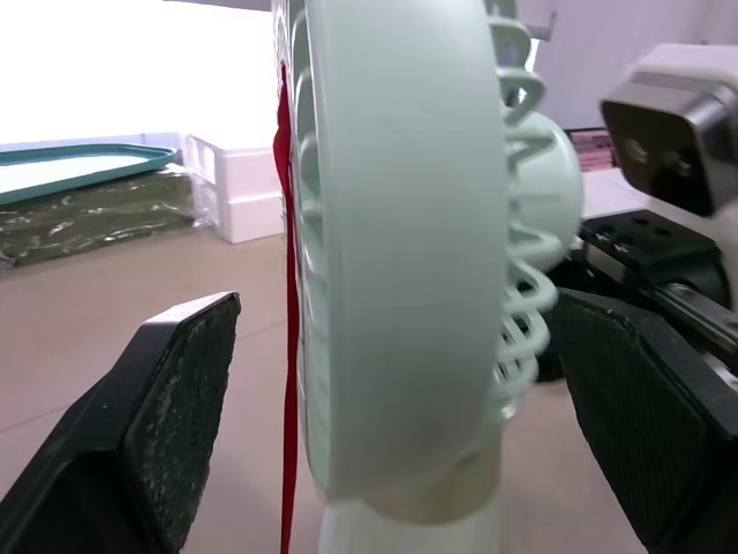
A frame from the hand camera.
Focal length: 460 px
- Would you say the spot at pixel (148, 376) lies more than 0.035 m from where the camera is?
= Yes.
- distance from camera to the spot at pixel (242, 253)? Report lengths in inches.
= 18.9
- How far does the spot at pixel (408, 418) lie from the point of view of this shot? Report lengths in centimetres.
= 6.5
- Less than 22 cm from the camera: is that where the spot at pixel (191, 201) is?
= No.
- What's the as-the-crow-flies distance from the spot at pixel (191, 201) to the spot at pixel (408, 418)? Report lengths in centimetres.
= 48.1
